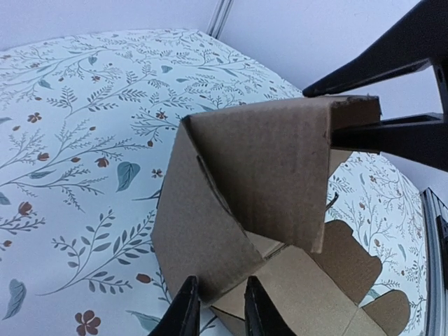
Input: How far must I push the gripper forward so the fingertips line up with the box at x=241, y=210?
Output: 7 millimeters.
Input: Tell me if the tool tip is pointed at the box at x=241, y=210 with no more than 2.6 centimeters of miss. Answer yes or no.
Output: No.
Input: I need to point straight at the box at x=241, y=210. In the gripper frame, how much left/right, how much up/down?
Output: 7 millimeters to the right, 37 millimeters up.
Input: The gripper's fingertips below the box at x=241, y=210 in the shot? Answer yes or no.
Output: Yes.
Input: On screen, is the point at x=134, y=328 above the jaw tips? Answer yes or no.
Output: No.
